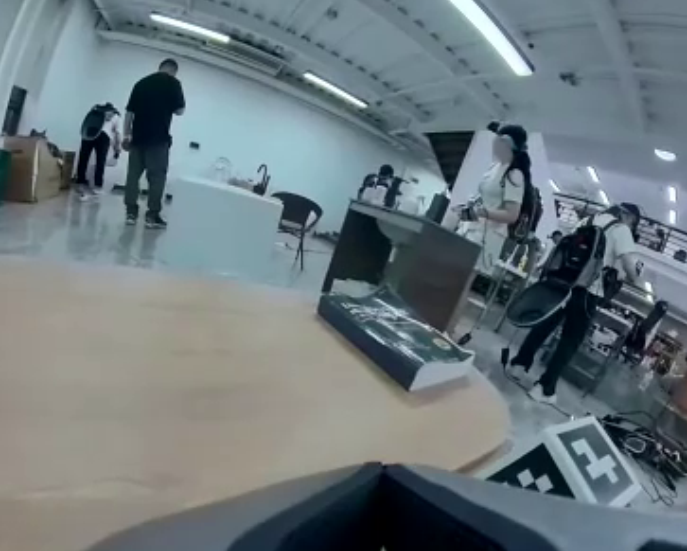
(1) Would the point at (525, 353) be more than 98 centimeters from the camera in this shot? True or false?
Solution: true
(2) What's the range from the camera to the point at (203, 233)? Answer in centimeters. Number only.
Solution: 189.7
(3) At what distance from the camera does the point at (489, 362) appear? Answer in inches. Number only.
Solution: 78.1
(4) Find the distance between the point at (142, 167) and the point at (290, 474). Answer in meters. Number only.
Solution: 3.192
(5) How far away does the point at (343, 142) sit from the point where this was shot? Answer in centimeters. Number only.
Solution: 522.3
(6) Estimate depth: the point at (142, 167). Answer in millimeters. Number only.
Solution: 2469
